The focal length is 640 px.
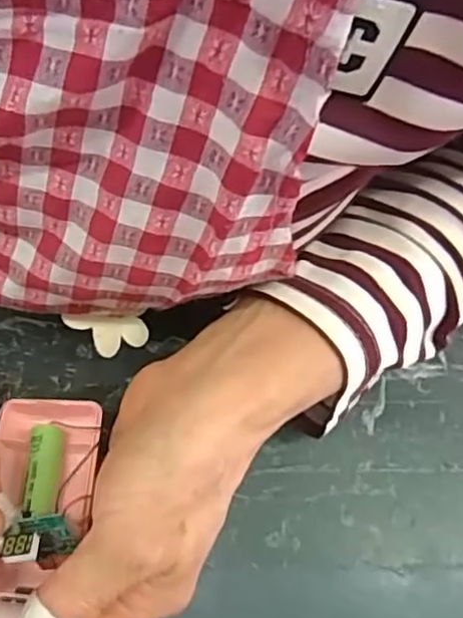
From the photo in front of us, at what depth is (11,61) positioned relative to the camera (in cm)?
16.7

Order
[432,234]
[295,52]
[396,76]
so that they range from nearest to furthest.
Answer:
[295,52], [396,76], [432,234]

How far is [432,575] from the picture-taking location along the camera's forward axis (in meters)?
0.296

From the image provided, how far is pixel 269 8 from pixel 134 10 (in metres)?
0.032

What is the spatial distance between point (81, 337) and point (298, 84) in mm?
176

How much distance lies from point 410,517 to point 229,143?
0.660 ft

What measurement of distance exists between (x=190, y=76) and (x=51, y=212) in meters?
0.069

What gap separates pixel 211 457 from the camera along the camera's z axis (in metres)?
0.206

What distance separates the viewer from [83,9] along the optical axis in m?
0.156

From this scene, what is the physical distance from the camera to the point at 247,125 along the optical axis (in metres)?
0.169

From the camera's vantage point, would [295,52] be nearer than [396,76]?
Yes

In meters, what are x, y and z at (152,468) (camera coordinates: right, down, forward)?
(-0.026, 0.050, 0.200)

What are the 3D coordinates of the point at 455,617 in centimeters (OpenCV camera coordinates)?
(9.0, 13.0, 29.2)

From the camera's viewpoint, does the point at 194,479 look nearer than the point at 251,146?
No

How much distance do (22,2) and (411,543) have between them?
263mm

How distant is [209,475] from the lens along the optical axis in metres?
0.207

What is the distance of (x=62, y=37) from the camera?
6.29 inches

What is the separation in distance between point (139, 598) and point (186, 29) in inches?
6.81

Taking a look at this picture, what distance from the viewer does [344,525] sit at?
29.5 centimetres

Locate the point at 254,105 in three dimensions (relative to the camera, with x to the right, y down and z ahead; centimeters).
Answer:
(0.4, -5.1, 16.6)

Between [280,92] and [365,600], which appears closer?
[280,92]

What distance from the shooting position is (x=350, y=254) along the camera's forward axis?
0.880 feet

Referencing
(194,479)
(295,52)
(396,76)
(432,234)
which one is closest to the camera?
(295,52)
